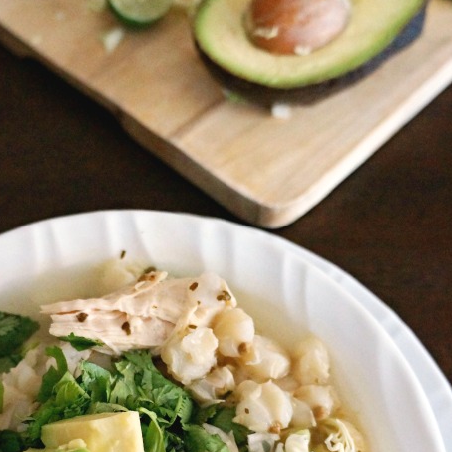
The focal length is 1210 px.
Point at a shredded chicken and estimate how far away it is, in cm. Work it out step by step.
Location: (141, 310)
Endpoints: (51, 328), (230, 294)
Apparent span = √((230 - 51)² + (328 - 294)²) = 182 px
Actual span ≈ 5.9 cm
Depth = focal length × actual span / apparent span = 1210 × 5.9 / 182 = 39.2 cm
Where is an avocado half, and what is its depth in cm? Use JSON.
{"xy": [330, 64], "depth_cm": 47.9}
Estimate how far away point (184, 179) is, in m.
0.49
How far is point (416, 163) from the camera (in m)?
0.49
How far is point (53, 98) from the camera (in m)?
0.52
